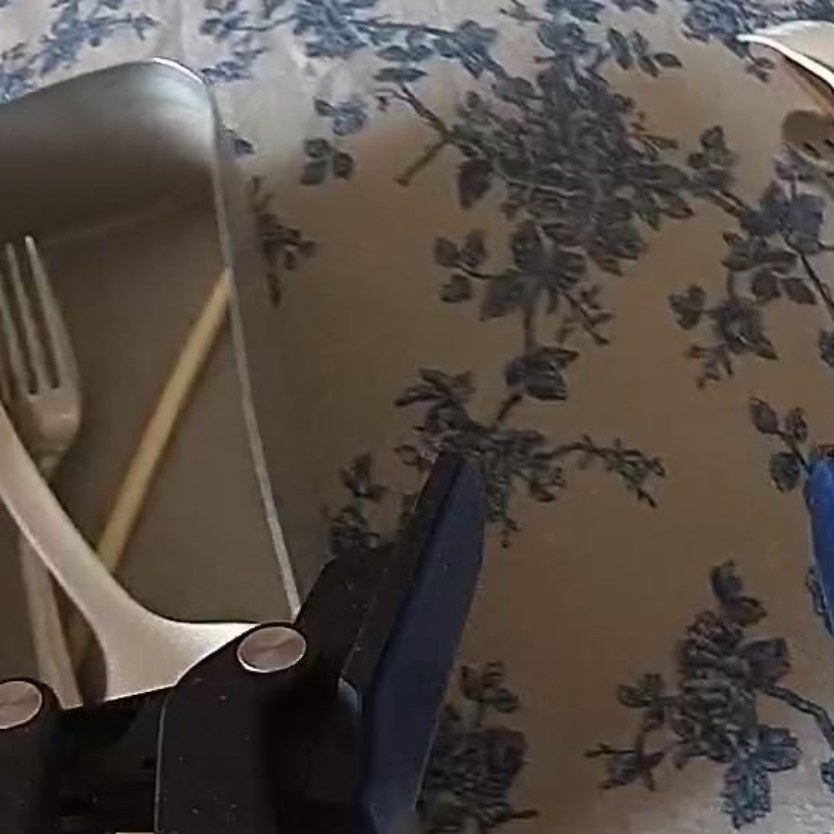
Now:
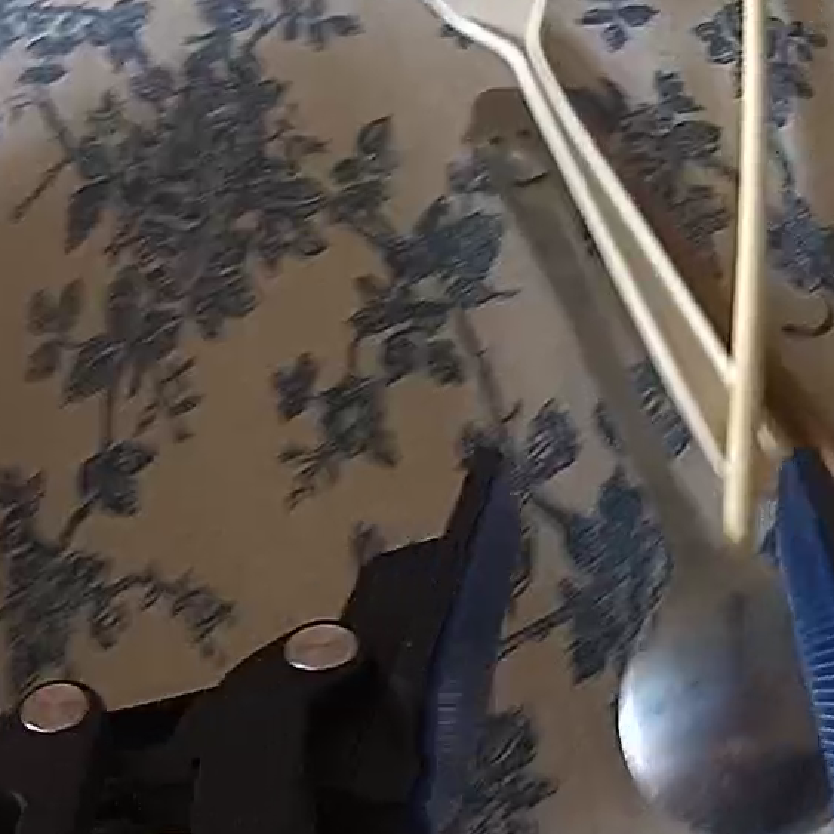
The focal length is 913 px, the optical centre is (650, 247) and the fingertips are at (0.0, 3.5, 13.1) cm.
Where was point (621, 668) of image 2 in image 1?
out of view
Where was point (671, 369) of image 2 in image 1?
out of view
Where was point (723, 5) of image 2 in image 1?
out of view
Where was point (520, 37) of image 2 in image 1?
out of view
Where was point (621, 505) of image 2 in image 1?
out of view
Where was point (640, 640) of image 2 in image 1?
out of view
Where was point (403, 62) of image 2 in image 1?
[721, 90]
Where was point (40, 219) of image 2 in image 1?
[429, 184]
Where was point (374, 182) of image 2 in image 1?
[721, 170]
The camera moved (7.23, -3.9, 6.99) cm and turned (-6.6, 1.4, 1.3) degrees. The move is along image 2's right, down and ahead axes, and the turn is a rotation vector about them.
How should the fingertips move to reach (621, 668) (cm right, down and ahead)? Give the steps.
In image 1: out of view, so can't triangulate
Depth ≈ 14.3 cm
Right of the camera ≈ -0.5 cm
Down from the camera ≈ 7.1 cm
Offset = (right, down, depth) - fingertips = (-0.5, 7.1, 14.3) - (0.0, 3.5, 13.1) = (-0.5, 3.6, 1.2) cm
If I closed now, would that point be between the fingertips? no
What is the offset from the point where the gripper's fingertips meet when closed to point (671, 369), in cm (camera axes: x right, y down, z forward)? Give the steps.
In image 1: out of view, so can't triangulate
Depth ≈ 17.0 cm
Right of the camera = (x - centre x) * depth / focal length = (671 - 650) * 17.0 / 913 = 0.4 cm
Down from the camera = (y - centre y) * depth / focal length = (369 - 247) * 17.0 / 913 = 2.3 cm
Offset = (right, down, depth) - fingertips = (0.4, 2.3, 17.0) - (0.0, 3.5, 13.1) = (0.4, -1.2, 3.9) cm
If I closed now, would that point be between the fingertips? no
